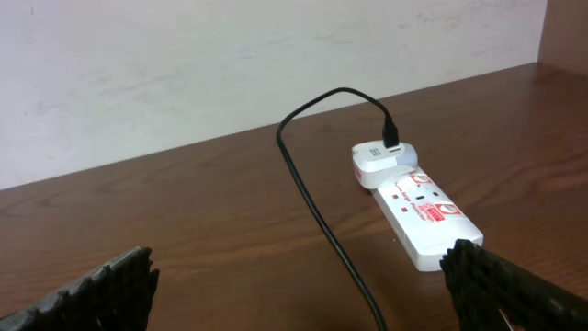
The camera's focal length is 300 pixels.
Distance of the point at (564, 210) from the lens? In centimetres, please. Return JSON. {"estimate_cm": 29.3}
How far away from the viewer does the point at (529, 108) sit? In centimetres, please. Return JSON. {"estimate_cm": 46.3}
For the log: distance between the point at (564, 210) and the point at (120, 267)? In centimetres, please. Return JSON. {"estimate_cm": 38.2}
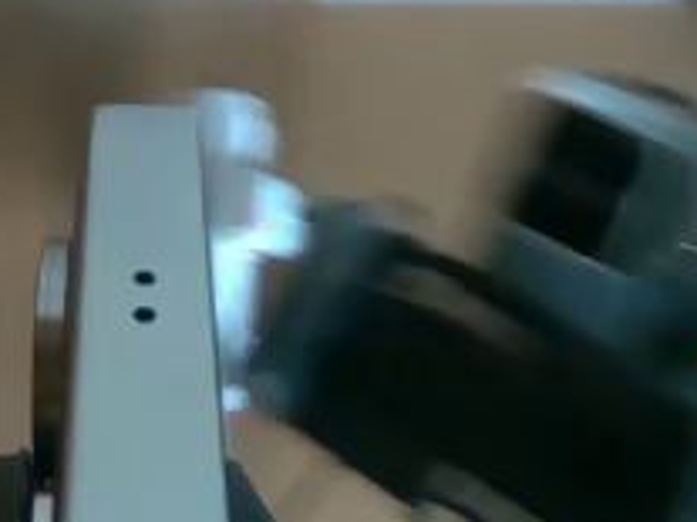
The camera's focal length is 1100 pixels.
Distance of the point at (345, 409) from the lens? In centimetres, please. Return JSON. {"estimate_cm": 32.0}
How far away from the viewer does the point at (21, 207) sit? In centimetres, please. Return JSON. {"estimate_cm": 42.5}
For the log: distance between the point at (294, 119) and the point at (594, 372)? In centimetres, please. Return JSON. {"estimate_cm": 87.9}
